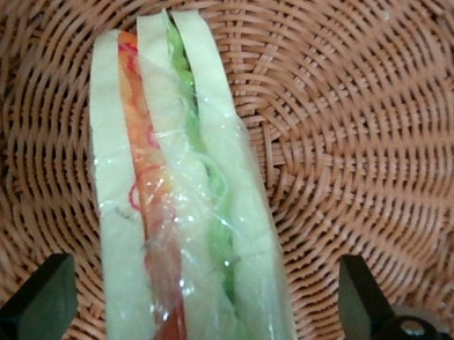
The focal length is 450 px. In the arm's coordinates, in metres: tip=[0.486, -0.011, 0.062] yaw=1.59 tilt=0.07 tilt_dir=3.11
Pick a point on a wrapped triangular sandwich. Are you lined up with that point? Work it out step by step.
Wrapped triangular sandwich: pixel (184, 217)
Going straight down, the gripper lands at: (210, 261)
Error right in the image: about -0.005 m
Error up in the image: about 0.027 m
Image right, in the arm's axes = (cos(yaw), sin(yaw)) = (cos(1.59), sin(1.59)) = (-0.019, 1.000)
Image up, in the arm's axes = (-sin(yaw), cos(yaw)) = (-1.000, -0.019)
Move = error right * image right + error up * image up = -0.005 * (-0.019, 1.000) + 0.027 * (-1.000, -0.019) = (-0.027, -0.006) m
Target = tip + move = (0.486, -0.011) + (-0.027, -0.006) = (0.459, -0.017) m
Length of the move = sqrt((-0.027)^2 + (-0.006)^2) = 0.028 m
Lined up (within 0.02 m)? 0.028 >= 0.02, so no
